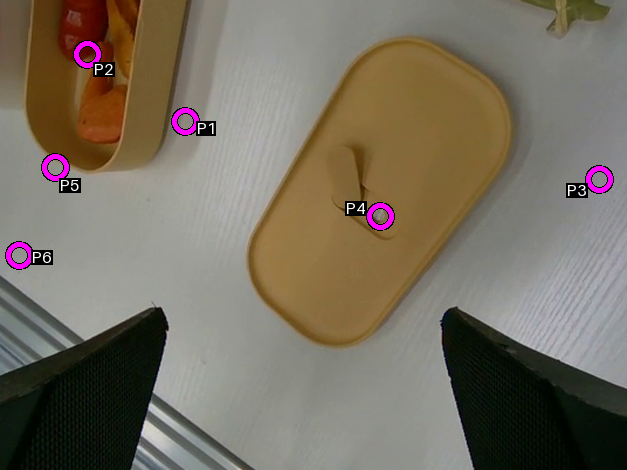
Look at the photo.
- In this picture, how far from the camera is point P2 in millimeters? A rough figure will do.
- I'd say 334 mm.
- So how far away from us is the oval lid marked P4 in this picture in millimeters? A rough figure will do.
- About 274 mm from the camera.
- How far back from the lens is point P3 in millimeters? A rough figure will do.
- Roughly 226 mm from the viewpoint.
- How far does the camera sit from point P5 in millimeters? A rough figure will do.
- About 392 mm.
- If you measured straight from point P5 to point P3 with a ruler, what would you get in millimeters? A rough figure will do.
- Roughly 400 mm.
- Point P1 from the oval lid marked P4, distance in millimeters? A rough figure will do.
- It comes to 157 mm.
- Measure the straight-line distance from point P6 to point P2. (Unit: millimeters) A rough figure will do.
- Around 214 mm, point to point.
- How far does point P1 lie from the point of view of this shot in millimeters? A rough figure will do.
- That's 327 mm.
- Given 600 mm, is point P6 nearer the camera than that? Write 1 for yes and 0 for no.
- 1
